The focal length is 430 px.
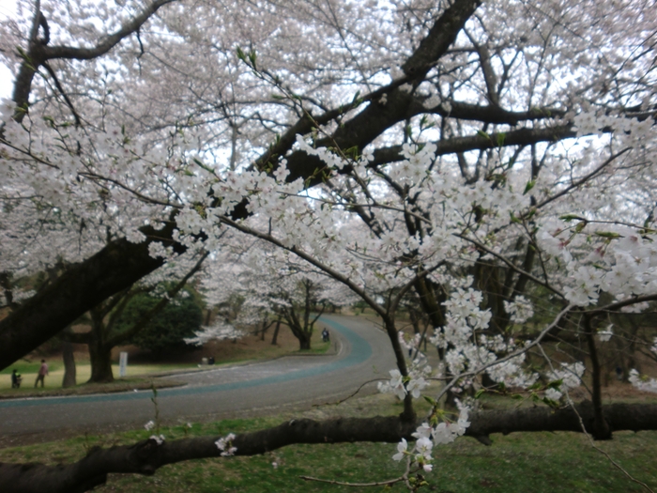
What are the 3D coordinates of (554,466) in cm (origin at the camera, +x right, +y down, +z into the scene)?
(311, 302, 586)

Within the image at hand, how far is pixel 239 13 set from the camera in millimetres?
6473

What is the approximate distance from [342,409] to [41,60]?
354 inches

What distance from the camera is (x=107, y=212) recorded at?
345 centimetres

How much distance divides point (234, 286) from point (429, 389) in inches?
535

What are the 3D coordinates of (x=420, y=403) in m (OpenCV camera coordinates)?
(2.21, 3.79, 10.27)

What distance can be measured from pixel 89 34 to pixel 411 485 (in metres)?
7.07

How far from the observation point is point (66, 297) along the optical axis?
3600 mm

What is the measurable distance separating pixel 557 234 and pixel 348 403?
1045cm

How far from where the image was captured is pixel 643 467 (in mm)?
5777

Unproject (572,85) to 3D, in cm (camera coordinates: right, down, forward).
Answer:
(361, -238, 630)

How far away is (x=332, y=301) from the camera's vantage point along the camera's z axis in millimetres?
29109

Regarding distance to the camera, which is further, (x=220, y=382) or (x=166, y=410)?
(x=220, y=382)

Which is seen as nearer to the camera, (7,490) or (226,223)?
(226,223)

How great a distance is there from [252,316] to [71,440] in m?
20.0

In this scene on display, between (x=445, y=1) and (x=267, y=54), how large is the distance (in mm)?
2980

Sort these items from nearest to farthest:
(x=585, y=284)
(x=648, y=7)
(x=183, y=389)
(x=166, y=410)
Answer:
(x=585, y=284) → (x=648, y=7) → (x=166, y=410) → (x=183, y=389)

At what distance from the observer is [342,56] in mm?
7039

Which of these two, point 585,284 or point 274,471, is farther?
point 274,471

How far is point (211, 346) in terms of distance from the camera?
2808 centimetres

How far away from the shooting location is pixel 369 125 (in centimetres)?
390

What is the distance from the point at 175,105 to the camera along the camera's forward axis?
7.73 m

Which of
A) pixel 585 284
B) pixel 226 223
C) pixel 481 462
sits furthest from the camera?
pixel 481 462
